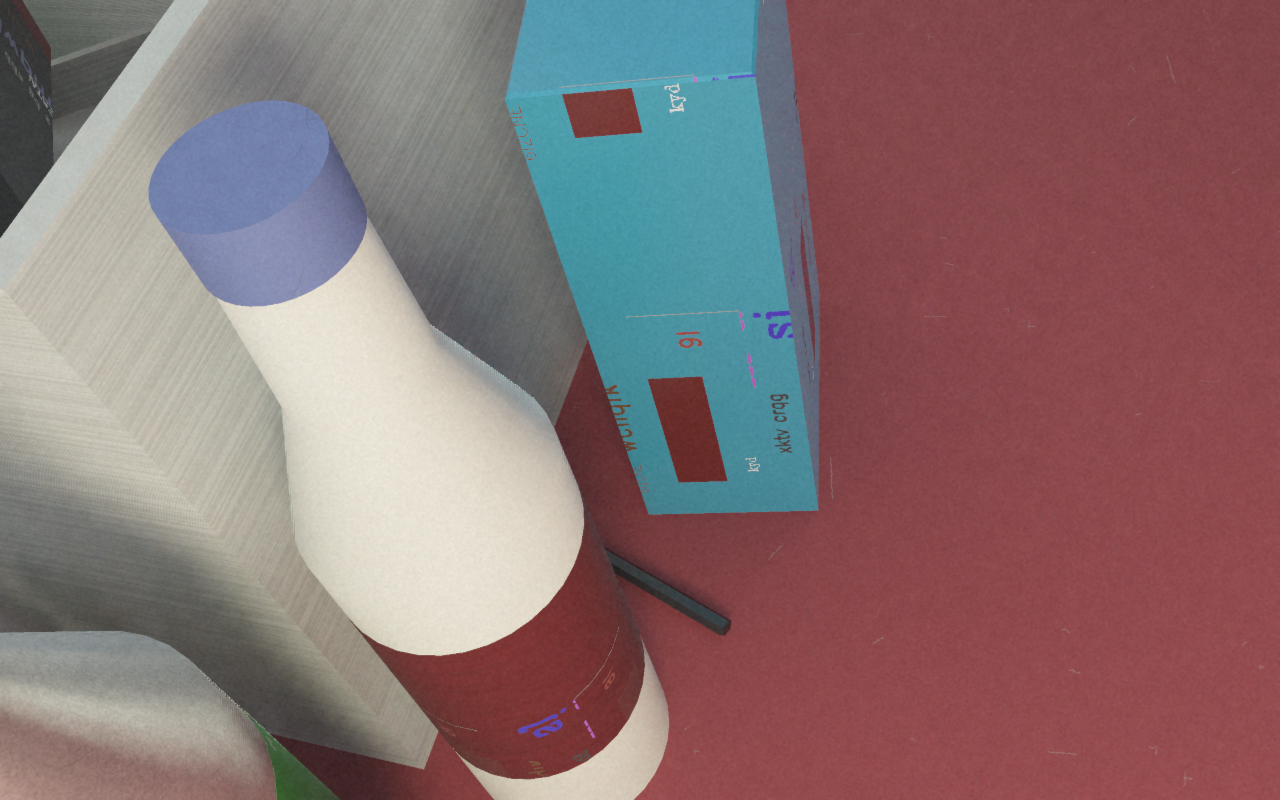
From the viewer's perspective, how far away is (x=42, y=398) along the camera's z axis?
24.5 centimetres

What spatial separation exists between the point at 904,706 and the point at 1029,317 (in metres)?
0.149

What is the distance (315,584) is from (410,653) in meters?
0.049

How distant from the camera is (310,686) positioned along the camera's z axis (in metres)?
0.350

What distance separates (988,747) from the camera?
0.360 meters

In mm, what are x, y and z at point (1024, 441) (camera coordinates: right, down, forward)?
(124, 13, 416)

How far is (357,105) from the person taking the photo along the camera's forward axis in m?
0.310

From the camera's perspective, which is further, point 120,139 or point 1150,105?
point 1150,105

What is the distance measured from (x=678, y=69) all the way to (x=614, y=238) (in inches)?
2.08

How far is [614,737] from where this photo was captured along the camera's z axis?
339mm

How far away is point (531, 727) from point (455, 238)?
0.138 metres

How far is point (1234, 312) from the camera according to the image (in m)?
0.430

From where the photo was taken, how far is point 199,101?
255 millimetres

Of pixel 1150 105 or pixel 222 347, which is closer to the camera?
pixel 222 347

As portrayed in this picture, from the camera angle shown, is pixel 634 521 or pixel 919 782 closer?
pixel 919 782

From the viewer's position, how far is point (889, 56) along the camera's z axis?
21.13 inches

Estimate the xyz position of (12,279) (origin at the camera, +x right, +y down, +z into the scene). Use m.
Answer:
(-0.105, -0.020, 0.216)

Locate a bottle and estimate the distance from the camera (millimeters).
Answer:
[417,471], 244 millimeters
